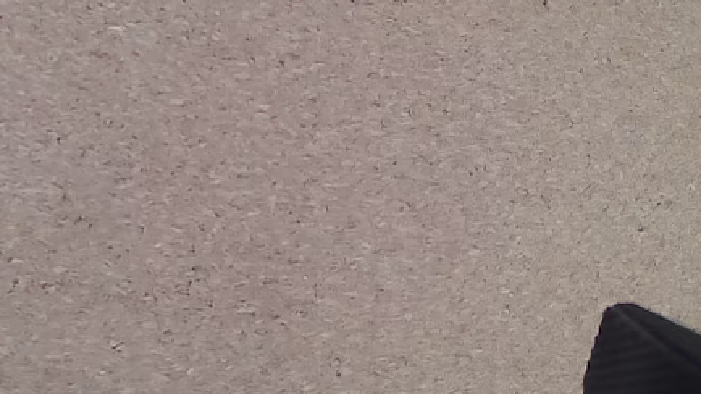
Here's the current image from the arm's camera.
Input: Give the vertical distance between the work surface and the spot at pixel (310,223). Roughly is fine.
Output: 0 inches
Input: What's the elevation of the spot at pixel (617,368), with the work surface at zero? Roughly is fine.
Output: 4 inches
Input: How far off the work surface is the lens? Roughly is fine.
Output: 7 inches
